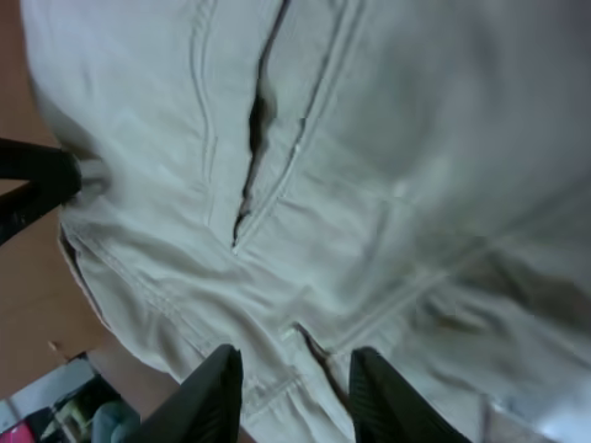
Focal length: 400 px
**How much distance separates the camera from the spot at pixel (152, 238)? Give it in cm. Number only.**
19.3

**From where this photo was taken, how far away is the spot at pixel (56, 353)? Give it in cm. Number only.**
81.6

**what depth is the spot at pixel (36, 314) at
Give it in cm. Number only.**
77.4

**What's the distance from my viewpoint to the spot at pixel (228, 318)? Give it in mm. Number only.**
179

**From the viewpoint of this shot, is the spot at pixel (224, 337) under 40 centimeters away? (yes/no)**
Yes

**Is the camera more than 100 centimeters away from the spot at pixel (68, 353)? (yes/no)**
No

